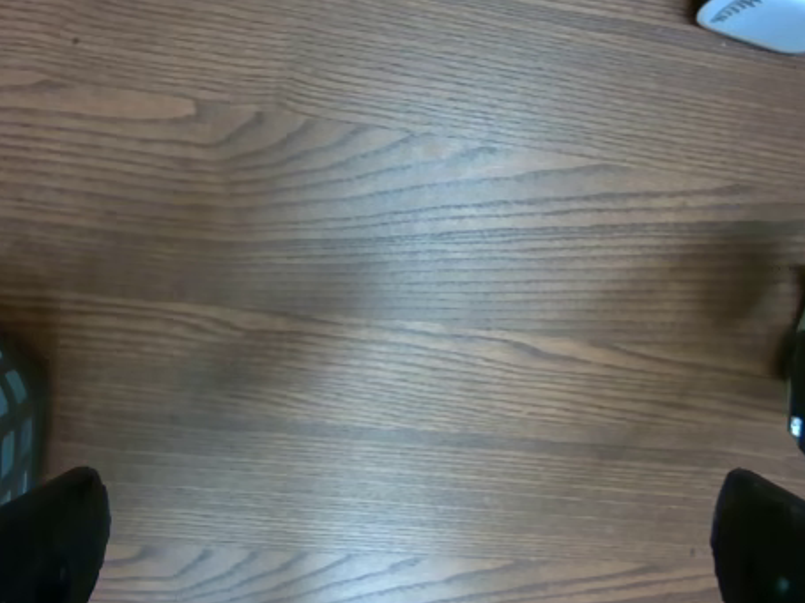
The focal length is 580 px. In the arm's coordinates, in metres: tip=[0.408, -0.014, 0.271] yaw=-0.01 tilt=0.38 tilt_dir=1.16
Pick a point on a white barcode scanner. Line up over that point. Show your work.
White barcode scanner: pixel (786, 15)
Spot straight below the gripper: (335, 305)
Gap right in the picture ~ 0.267 m
Gap up in the picture ~ 0.179 m
Picture right, in the arm's axes = (cos(yaw), sin(yaw)) = (cos(-0.01), sin(-0.01)) = (1.000, -0.010)
Picture up, in the arm's axes = (-sin(yaw), cos(yaw)) = (0.010, 1.000)
Move = gap right * picture right + gap up * picture up = 0.267 * (1.000, -0.010) + 0.179 * (0.010, 1.000) = (0.269, 0.176) m
Target = tip + move = (0.408, -0.014) + (0.269, 0.176) = (0.677, 0.162) m
Distance to move = sqrt(0.269**2 + 0.176**2) = 0.321 m
Already lined up (within 0.02 m)? 0.321 >= 0.02, so no
